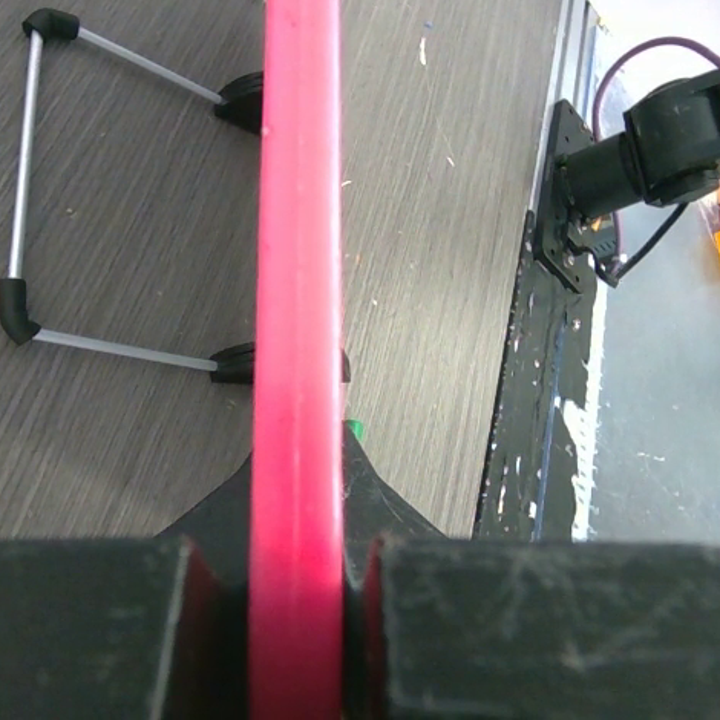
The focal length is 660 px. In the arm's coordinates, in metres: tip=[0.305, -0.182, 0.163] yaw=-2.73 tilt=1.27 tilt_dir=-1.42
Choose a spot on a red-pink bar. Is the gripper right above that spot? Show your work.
Red-pink bar: at (296, 509)
Where the gripper would land: (66, 490)
Gap right in the image ≈ -0.062 m, after correcting for the viewing angle (in raw pixels, the point is right of the landing spot)
Gap up in the image ≈ -0.024 m
Image right, in the arm's axes = (cos(yaw), sin(yaw)) = (cos(-2.73), sin(-2.73)) = (-0.916, -0.400)
Image up, in the arm's axes = (-sin(yaw), cos(yaw)) = (0.400, -0.916)
Move = gap right * image right + gap up * image up = -0.062 * (-0.916, -0.400) + (-0.024) * (0.400, -0.916) = (0.047, 0.047) m
Goal = tip + move = (0.305, -0.182) + (0.047, 0.047) = (0.352, -0.135) m
Length of the move = sqrt(0.047^2 + 0.047^2) = 0.066 m
Lined up (within 0.02 m)? 0.066 >= 0.02, so no
